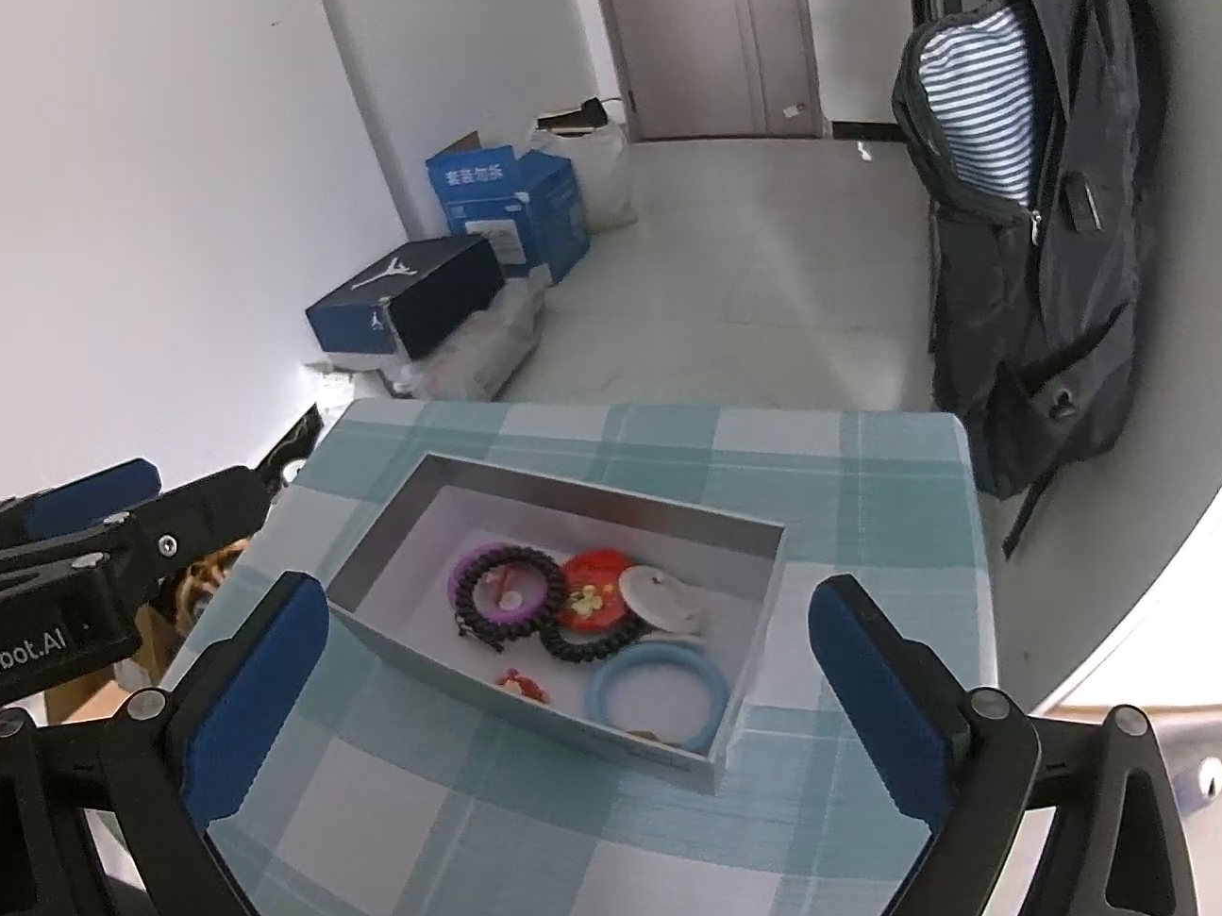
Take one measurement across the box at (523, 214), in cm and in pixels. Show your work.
Real size ≈ 35.4 cm
Edges: (448, 221), (584, 209)
Size in the image = √((584 − 448)² + (221 − 209)²) = 137 px
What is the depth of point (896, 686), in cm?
6.8
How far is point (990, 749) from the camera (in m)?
0.050
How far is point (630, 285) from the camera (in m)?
1.372
